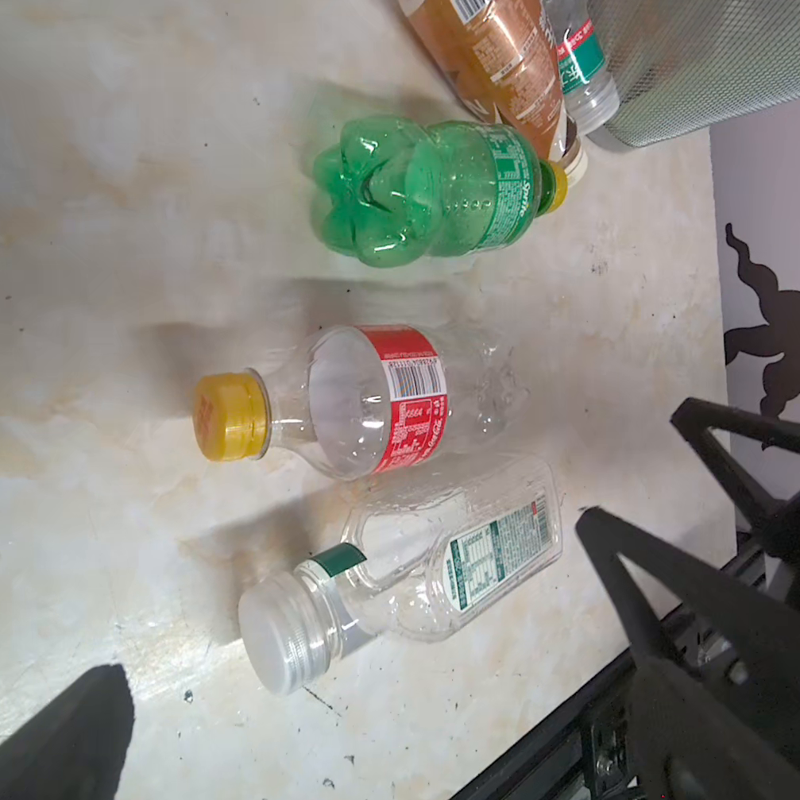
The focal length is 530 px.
**If this image loads line by line from the top down, which of the white-and-green label @ (492, 550) or the green bottle @ (444, 189) appears on screen first?**
the green bottle

**If the photo were rotated 90 degrees clockwise, which would be further left: the white-and-green label @ (492, 550) or the green bottle @ (444, 189)?**
the white-and-green label

